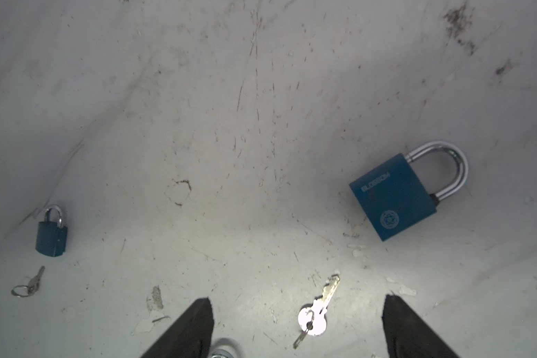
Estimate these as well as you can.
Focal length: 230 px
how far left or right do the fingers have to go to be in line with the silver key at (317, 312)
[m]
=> right 0.017 meters
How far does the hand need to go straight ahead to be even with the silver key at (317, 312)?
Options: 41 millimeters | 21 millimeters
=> 41 millimeters
